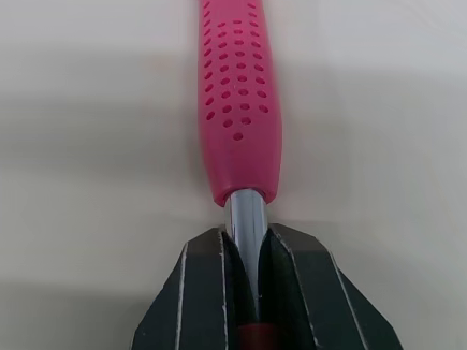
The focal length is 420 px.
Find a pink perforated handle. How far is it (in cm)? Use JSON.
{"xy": [241, 127], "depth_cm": 10.0}
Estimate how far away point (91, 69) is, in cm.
14.0
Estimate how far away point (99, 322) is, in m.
0.10
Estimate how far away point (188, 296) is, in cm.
6.7
